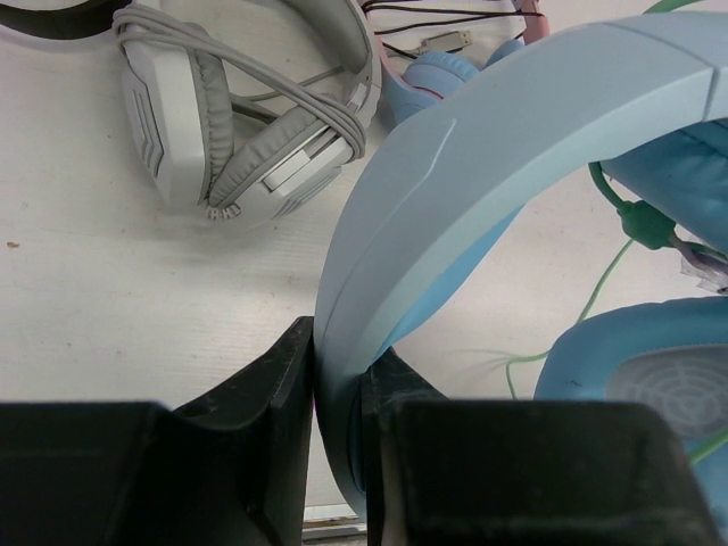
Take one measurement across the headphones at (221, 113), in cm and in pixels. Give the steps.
Actual span: about 16.6 cm
Edges: (129, 113), (373, 113)
Span in pixels = 373 - 129 = 244 px
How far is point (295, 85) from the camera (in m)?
0.28
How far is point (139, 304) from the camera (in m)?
0.34
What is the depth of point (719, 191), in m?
0.11
